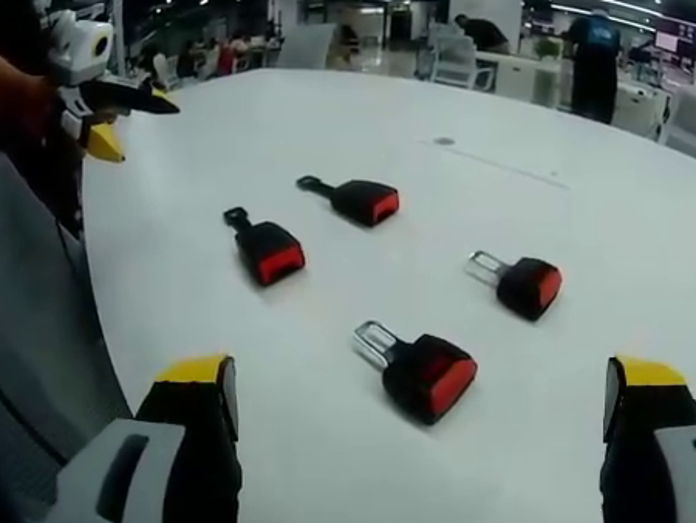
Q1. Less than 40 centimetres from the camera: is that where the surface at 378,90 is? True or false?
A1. False

